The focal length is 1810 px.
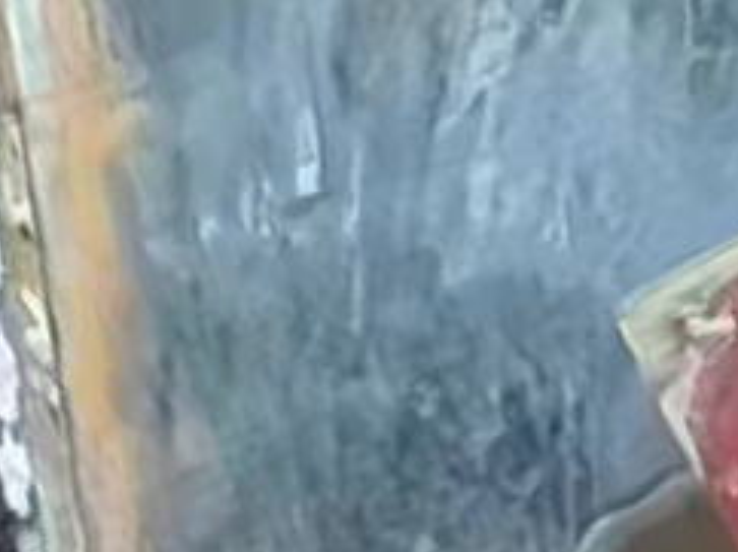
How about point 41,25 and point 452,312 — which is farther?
point 452,312

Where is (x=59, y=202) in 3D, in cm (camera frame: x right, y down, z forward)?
(-7.2, -1.7, 42.8)

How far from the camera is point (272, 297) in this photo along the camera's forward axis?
1.467ft

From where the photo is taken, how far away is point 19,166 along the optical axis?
0.42 meters

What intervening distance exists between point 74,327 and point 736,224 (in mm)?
171

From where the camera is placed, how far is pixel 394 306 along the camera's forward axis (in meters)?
0.46

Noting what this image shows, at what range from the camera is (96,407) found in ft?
1.47

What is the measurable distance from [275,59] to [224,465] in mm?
103

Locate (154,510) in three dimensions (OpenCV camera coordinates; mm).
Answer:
(-53, 58, 459)

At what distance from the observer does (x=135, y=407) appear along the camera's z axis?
0.45m

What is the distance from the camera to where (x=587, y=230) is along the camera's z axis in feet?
1.52

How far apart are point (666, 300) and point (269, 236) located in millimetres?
98

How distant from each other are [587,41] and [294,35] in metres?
0.07

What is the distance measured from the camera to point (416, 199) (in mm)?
450

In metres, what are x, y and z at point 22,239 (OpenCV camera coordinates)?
(-0.081, -0.009, 0.429)

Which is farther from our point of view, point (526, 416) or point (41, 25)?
point (526, 416)

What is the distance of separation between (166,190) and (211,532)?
0.09m

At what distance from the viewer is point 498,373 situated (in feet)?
1.55

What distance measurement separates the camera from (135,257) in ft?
1.43

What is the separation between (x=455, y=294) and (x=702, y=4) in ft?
0.32
